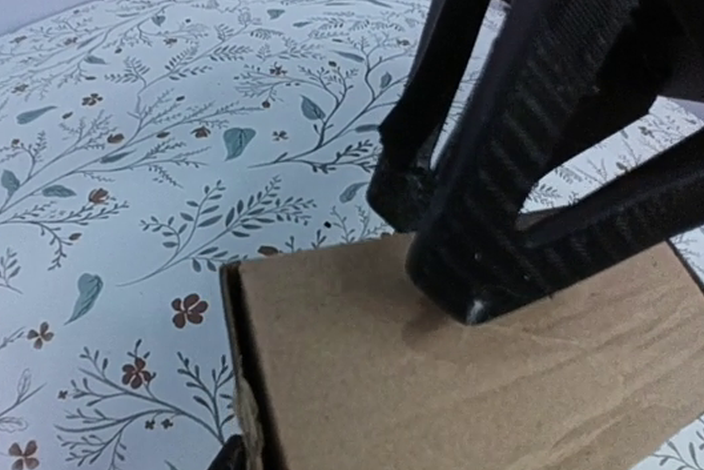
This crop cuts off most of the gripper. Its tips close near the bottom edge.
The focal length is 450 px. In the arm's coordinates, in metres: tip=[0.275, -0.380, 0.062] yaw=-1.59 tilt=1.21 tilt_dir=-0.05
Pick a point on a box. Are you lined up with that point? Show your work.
Box: at (405, 428)
Spot straight below the gripper: (315, 457)
Gap right in the picture ≈ 0.010 m
Gap up in the picture ≈ -0.006 m (measured in the arm's xy plane; from this camera angle, the point appears above the landing spot)
Picture right, in the arm's axes = (cos(yaw), sin(yaw)) = (cos(-1.59), sin(-1.59)) = (-0.019, -1.000)
Picture up, in the arm's axes = (-sin(yaw), cos(yaw)) = (1.000, -0.019)
Move = gap right × picture right + gap up × picture up = 0.010 × (-0.019, -1.000) + (-0.006) × (1.000, -0.019) = (-0.006, -0.010) m
Goal = tip + move = (0.275, -0.380) + (-0.006, -0.010) = (0.269, -0.390) m
Length of the move = √((-0.006)² + (-0.010)²) = 0.012 m
Lined up (within 0.02 m)? 0.012 < 0.02, so yes
